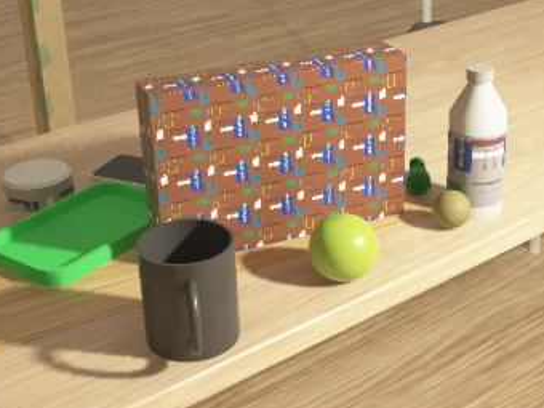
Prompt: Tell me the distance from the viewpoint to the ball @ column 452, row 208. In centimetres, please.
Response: Close to 104.7 centimeters.

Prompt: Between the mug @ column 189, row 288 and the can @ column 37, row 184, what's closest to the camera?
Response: The mug is the nearer one.

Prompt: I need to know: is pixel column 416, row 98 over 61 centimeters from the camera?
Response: yes

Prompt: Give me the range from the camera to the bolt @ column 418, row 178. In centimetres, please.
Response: Approximately 113.6 centimeters.

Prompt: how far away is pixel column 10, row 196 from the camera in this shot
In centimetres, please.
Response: The depth is 115.0 centimeters.

